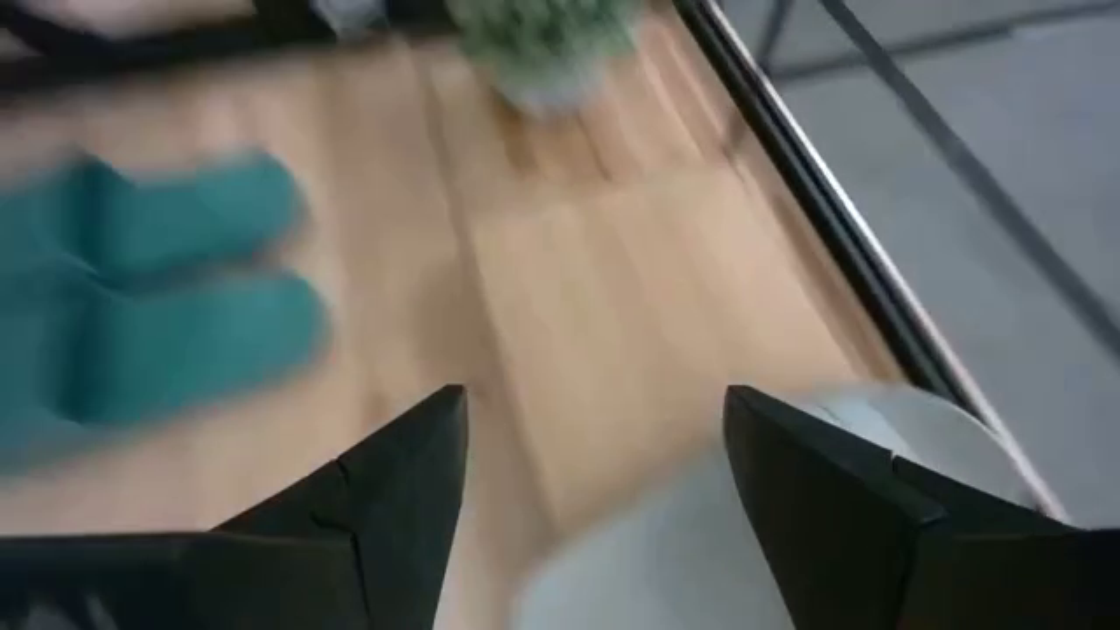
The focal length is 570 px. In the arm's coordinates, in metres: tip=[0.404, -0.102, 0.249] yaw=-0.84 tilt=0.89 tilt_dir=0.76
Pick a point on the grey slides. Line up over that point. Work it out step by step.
Grey slides: at (693, 557)
Spot straight below the gripper: (590, 545)
Gap right in the picture: about 0.048 m
Gap up in the picture: about -0.005 m
Picture right, in the arm's axes = (cos(yaw), sin(yaw)) = (cos(-0.84), sin(-0.84)) = (0.667, -0.745)
Picture up, in the arm's axes = (-sin(yaw), cos(yaw)) = (0.745, 0.667)
Move = gap right * picture right + gap up * picture up = 0.048 * (0.667, -0.745) + (-0.005) * (0.745, 0.667) = (0.028, -0.039) m
New position = tip + move = (0.404, -0.102) + (0.028, -0.039) = (0.432, -0.141) m
Distance to move = sqrt(0.028^2 + (-0.039)^2) = 0.048 m
Lined up before the move (within 0.02 m)? 0.048 >= 0.02, so no
